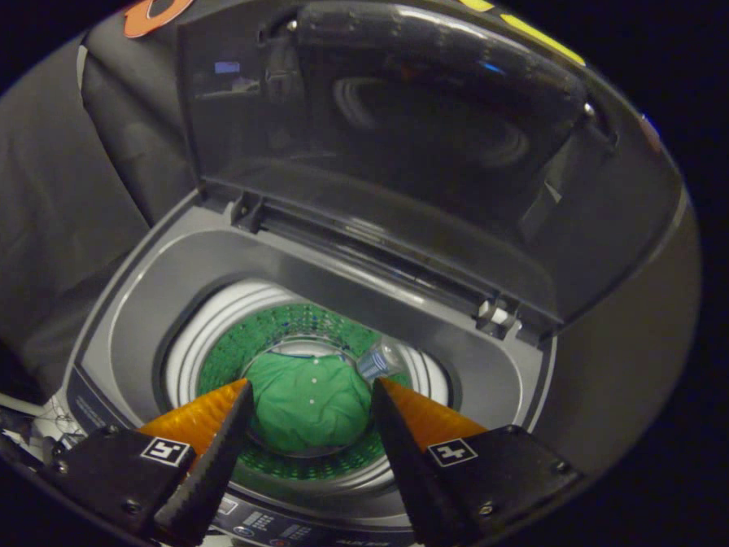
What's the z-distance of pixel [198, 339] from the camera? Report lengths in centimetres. 19.5 cm
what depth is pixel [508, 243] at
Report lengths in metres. 0.174 m
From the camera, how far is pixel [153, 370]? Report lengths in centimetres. 15.0 cm
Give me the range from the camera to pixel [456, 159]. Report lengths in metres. 0.141 m
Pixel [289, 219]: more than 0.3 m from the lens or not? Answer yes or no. no
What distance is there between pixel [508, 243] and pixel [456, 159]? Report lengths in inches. 3.2 in
